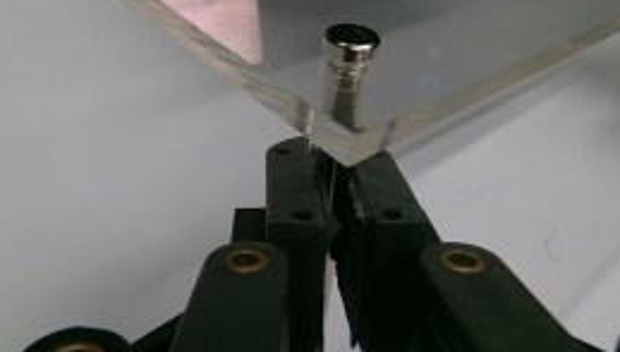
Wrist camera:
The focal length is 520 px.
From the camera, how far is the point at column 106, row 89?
I'd estimate 7.3 inches.
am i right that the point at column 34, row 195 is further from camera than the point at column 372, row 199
Yes
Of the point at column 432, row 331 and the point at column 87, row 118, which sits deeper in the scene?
The point at column 87, row 118 lies farther out.
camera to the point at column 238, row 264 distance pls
It's about 2.8 inches away.
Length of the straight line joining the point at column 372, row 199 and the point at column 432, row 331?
0.9 inches or so.
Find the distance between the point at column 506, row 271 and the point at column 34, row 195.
Estimated: 5.4 inches.
